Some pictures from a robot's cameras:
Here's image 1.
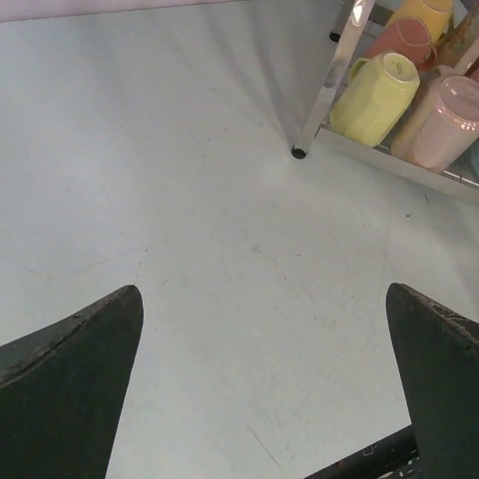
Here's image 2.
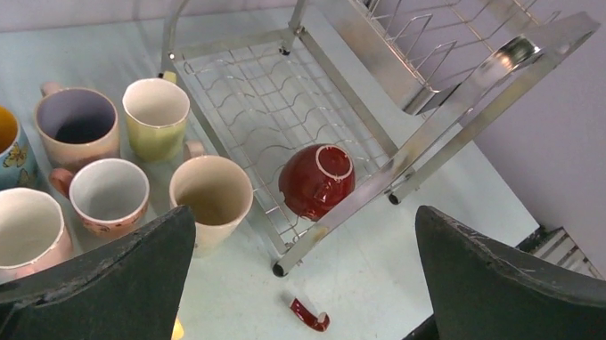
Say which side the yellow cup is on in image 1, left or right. right
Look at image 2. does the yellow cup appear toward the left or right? left
